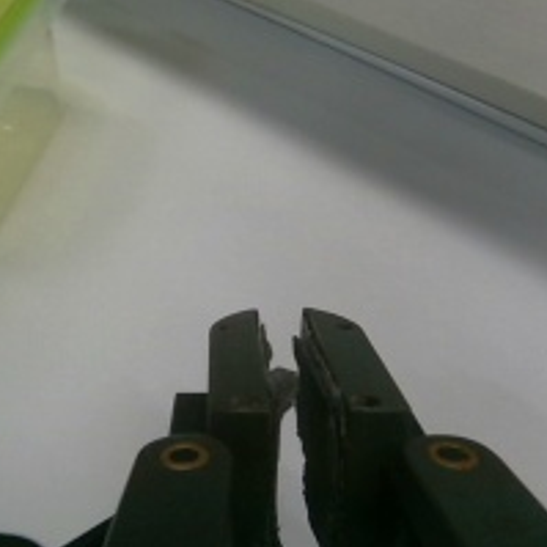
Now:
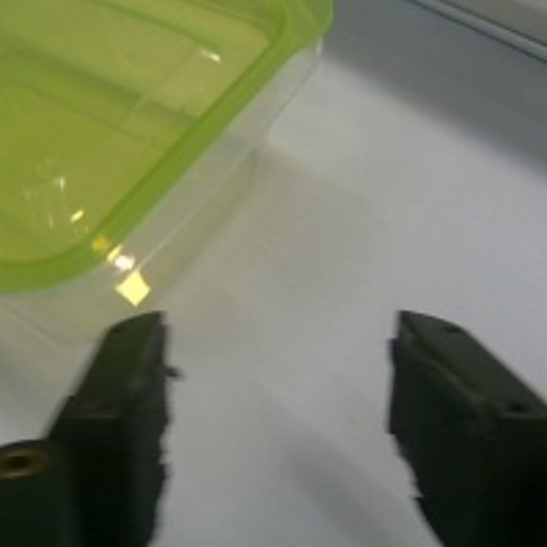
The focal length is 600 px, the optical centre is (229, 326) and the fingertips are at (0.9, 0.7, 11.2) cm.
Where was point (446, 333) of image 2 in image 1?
[238, 423]
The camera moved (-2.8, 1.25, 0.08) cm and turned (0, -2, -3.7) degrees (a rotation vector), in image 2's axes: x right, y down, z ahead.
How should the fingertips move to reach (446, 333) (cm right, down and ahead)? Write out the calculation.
Match in image 1: (238, 423)
Lens distortion: small
Without the rotation = (238, 423) rotated by (0, 2, 3.7) degrees = (253, 424)
Parallax in x = 253 − 446 = -193 px
Pixels from centre = 253 − 229 = 24 px
Depth = (focal length × move right − pixels from centre × move ahead) ÷ parallax = (600 × (-2.8) − 24 × 0.08) ÷ (-193) = (-1680 − 1.92) ÷ (-193) = -1681.92 ÷ (-193) = 8.7 cm
Right of the camera = (x − centre x) × depth ÷ focal length = (446 − 229) × 8.7 ÷ 600 = 3.1 cm
Down from the camera = (y − centre y) × depth ÷ focal length = (333 − 326) × 8.7 ÷ 600 = 0.1 cm
Offset = (right, down, depth) − fingertips = (3.1, 0.1, 8.7) − (0.9, 0.7, 11.2) = (2.2, -0.6, -2.5) cm
Would closing now pinch that exact spot? maybe
